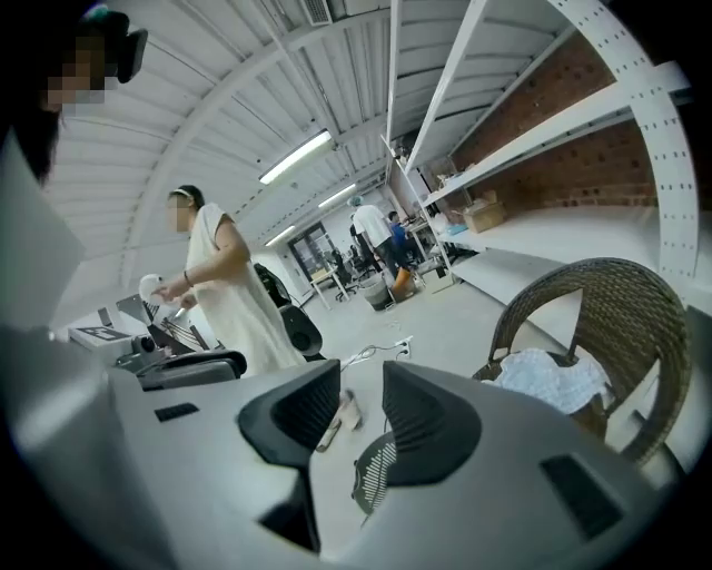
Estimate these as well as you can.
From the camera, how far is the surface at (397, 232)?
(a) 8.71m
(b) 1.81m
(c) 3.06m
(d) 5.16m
(c)

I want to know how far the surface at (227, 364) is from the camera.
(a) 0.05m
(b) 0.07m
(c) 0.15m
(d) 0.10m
(d)

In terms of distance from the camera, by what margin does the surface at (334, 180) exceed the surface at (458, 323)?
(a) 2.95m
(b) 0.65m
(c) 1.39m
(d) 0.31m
(a)

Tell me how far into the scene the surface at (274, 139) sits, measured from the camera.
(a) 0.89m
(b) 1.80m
(b)

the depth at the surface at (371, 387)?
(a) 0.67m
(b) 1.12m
(b)

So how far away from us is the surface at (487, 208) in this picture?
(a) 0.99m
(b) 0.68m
(a)

